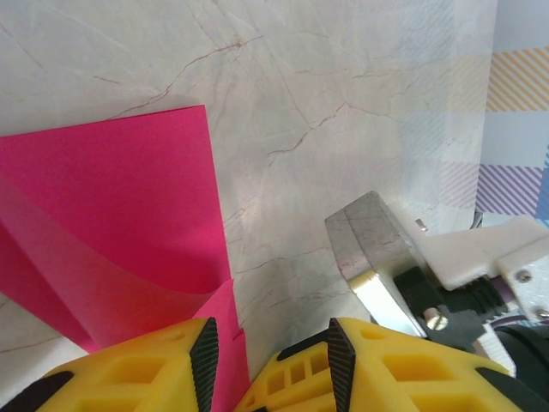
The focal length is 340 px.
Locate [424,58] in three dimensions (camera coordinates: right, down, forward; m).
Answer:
(0.124, -0.118, 0.267)

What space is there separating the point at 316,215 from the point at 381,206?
0.223 ft

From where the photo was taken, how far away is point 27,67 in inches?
3.07

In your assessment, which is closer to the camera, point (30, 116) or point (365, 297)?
point (30, 116)

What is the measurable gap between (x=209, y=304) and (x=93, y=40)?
0.096 metres

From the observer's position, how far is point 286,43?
0.472 feet

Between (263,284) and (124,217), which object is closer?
(124,217)

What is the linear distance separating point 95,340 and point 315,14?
0.520 feet

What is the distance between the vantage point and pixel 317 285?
19.6cm

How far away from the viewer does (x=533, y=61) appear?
18.54 inches

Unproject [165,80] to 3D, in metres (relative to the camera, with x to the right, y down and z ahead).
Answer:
(-0.032, -0.040, 0.105)

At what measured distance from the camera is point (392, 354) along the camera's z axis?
69mm

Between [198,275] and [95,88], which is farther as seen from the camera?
[198,275]

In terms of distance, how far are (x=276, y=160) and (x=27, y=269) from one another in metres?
0.100

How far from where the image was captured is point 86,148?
0.293 feet

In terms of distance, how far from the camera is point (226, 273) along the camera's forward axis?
0.137m

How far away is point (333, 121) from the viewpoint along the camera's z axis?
18.1cm
